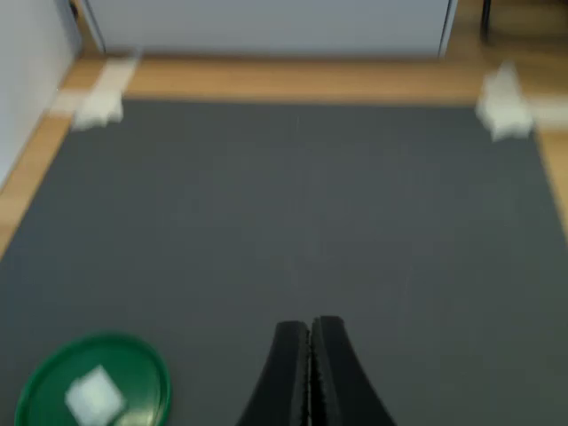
(1) Now determine: the spot at pixel (x=73, y=123) or the terminal at (x=91, y=397), which is farther from the camera?
Solution: spot at pixel (x=73, y=123)
(2) Quick check: how far is the spot at pixel (x=73, y=123) from the spot at pixel (x=185, y=188) (cm)? A rough figure will do. Leave out the unit.
Solution: 15
(3) The spot at pixel (x=227, y=277) or the spot at pixel (x=480, y=374): which one is nearer the camera?
Solution: spot at pixel (x=480, y=374)
(4) Give the 3D distance separating the lid at (x=138, y=361) and the terminal at (x=91, y=397). Give it in cm. A rough figure will do. Leave out the unit.
Solution: 3
(5) which is nearer, the lid at (x=138, y=361) or the spot at pixel (x=488, y=64)
Solution: lid at (x=138, y=361)
(6) Estimate how far the spot at pixel (x=480, y=374) lies from the spot at pixel (x=227, y=277) in the physical scene. Give it in cm. A rough figure will do. Leave out the unit.
Solution: 18
